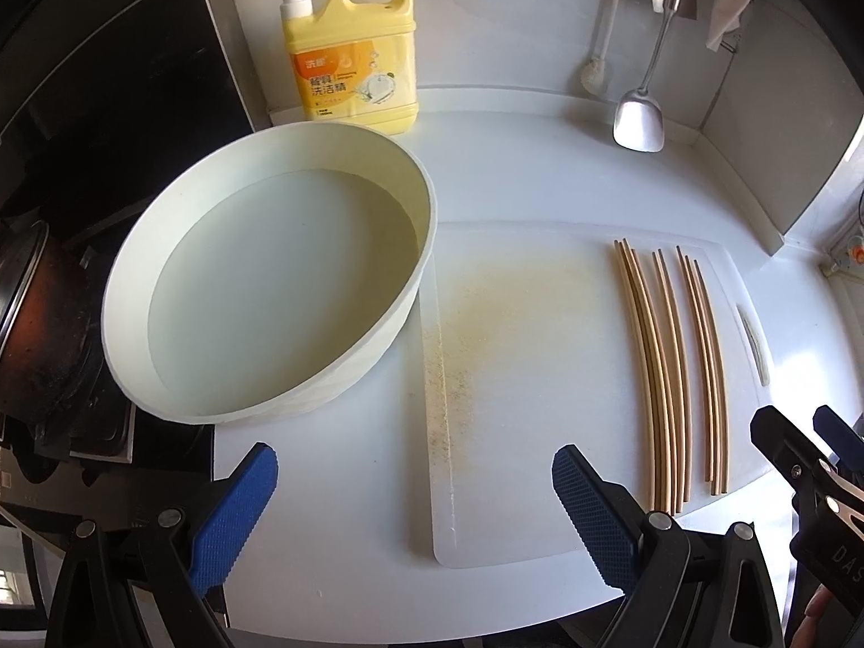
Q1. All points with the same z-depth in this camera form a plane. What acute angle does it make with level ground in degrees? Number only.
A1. 27

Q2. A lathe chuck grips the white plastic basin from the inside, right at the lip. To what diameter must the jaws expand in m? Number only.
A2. 0.28

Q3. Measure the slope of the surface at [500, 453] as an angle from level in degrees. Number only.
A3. 1

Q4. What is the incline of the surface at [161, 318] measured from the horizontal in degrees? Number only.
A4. 2

